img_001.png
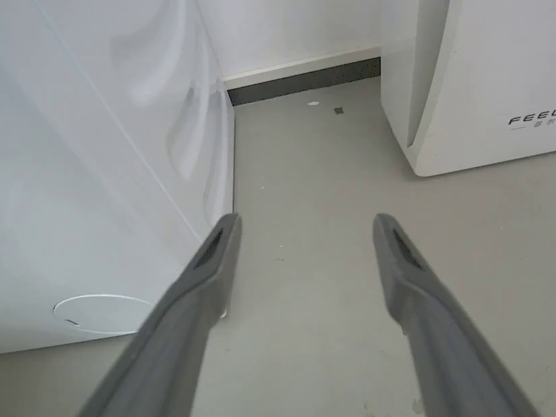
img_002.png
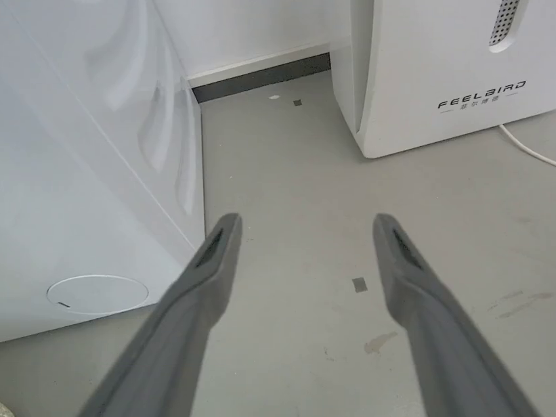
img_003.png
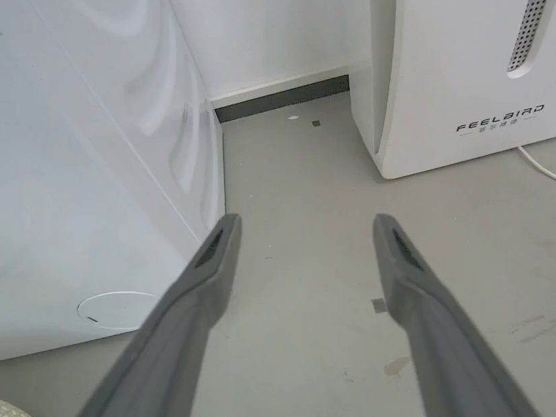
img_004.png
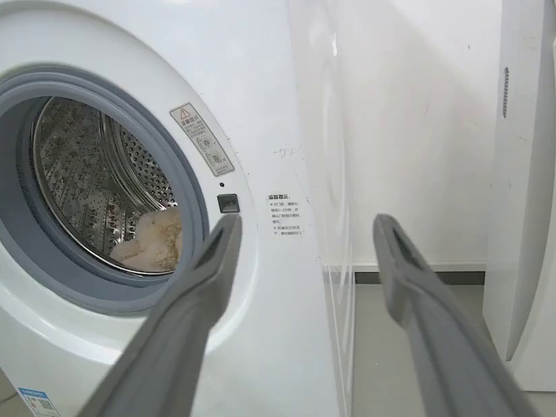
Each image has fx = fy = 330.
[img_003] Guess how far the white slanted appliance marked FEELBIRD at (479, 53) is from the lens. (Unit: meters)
0.401 metres
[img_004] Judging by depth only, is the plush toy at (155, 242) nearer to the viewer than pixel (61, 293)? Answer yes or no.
No
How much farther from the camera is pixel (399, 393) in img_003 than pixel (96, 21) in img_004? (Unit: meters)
0.062 metres
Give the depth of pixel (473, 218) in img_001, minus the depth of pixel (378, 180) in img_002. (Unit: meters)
-0.109 metres
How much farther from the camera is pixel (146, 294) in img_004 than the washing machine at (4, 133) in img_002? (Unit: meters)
0.249 metres
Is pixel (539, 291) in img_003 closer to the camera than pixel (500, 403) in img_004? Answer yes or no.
No
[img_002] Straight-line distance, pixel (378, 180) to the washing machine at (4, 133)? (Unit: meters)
0.488 metres
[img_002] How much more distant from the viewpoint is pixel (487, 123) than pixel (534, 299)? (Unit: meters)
0.156 metres
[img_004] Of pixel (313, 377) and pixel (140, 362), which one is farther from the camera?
Pixel (313, 377)
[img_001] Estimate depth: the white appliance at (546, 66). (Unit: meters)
0.352 metres
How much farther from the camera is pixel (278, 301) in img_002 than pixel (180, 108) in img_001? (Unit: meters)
0.071 metres
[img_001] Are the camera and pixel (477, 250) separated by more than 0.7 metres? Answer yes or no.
No
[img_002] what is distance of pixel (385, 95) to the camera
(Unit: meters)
0.465 metres
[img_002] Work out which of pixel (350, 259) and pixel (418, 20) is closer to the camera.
Pixel (418, 20)
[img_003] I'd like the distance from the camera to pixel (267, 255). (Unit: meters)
0.564 metres
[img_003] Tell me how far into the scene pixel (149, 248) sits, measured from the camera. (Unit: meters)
0.355 metres
